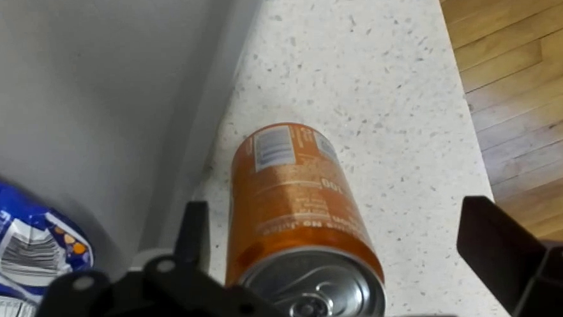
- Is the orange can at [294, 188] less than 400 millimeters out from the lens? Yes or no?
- Yes
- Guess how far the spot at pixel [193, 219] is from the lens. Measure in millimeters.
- 139 millimeters from the camera.
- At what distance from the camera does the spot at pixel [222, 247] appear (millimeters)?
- Estimated at 264 millimeters.
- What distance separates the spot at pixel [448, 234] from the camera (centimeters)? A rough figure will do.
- 27 centimeters, roughly.
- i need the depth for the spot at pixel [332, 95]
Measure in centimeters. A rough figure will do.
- 23 centimeters or so.
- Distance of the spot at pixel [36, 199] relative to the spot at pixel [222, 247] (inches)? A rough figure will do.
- I'd say 4 inches.
